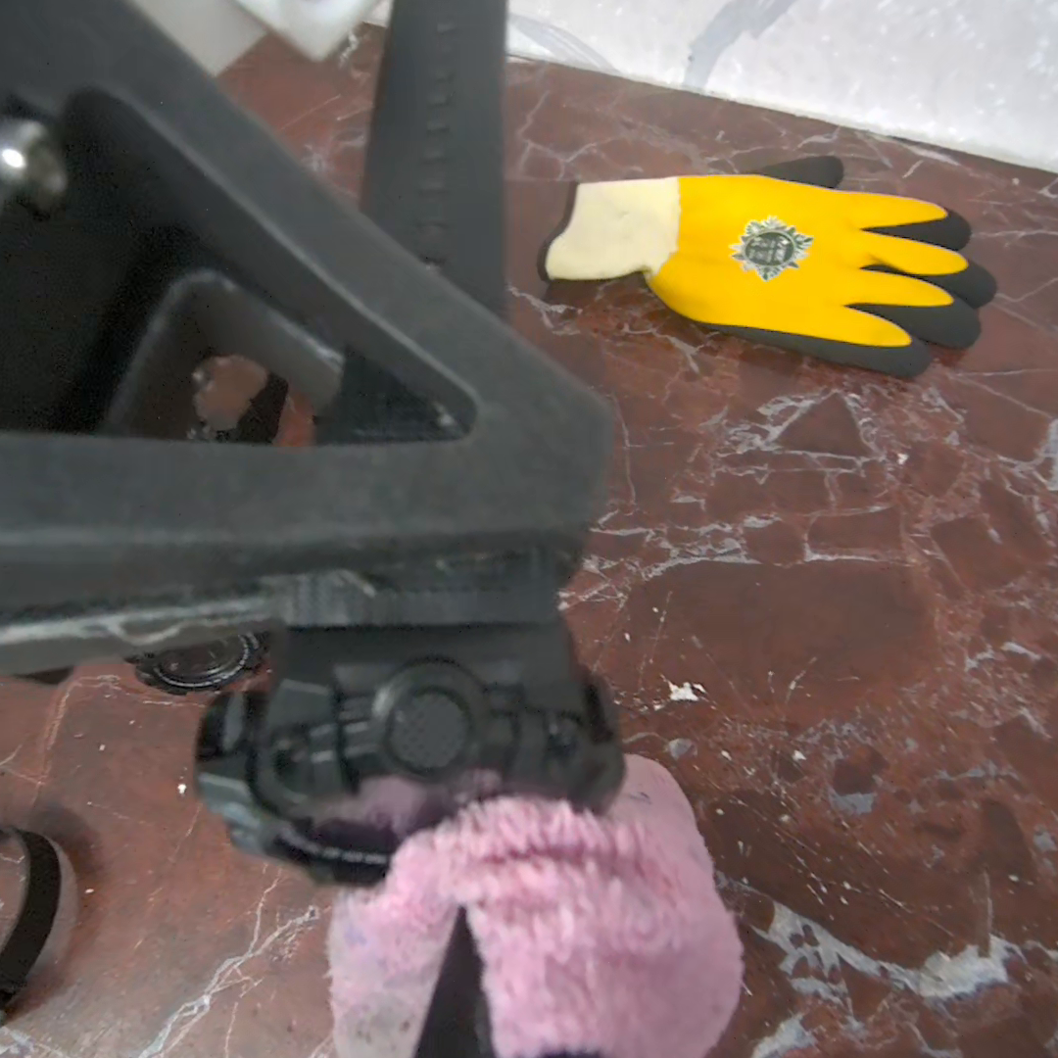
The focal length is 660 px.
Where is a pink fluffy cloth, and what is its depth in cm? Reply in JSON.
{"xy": [601, 922], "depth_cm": 7.4}
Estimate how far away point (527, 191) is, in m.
0.444
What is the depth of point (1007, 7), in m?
0.398
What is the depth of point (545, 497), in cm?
7.0
